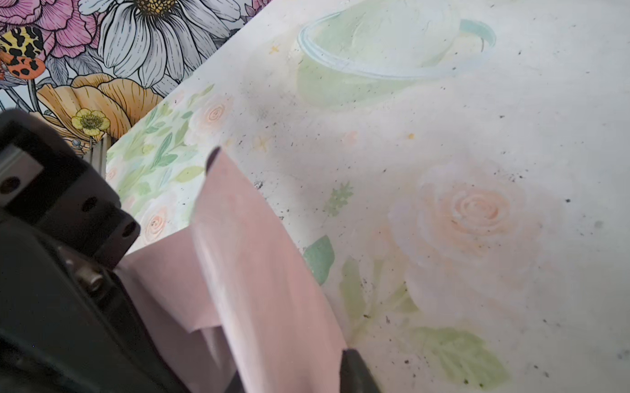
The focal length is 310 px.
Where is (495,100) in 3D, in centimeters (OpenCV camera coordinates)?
(15.0, -7.5, 26.2)

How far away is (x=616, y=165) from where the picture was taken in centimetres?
20.2

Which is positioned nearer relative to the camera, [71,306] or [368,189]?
[71,306]

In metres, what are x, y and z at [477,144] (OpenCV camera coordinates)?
(0.128, -0.039, 0.250)

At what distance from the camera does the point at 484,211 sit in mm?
223

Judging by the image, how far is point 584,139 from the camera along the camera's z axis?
0.714 ft

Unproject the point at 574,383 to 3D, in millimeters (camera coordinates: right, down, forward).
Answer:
(132, 89, 164)

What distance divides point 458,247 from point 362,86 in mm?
198

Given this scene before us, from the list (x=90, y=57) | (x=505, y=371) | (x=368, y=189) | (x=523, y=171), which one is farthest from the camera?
(x=90, y=57)

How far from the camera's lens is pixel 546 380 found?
169mm

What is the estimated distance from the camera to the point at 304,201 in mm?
300

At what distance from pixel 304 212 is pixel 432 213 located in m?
0.11

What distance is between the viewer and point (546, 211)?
20.6 centimetres

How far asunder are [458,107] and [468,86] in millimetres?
22

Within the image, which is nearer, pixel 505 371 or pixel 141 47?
pixel 505 371

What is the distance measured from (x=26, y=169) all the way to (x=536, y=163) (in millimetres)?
280

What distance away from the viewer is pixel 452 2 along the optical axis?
343 millimetres

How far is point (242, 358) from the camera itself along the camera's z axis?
0.233 feet

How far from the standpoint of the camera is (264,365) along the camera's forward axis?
73 mm

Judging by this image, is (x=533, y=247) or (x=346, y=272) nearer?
(x=533, y=247)

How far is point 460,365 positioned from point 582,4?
29.5 cm

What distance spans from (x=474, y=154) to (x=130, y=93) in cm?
64.1

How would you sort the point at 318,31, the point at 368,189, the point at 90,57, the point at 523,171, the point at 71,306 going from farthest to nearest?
the point at 90,57
the point at 318,31
the point at 368,189
the point at 523,171
the point at 71,306
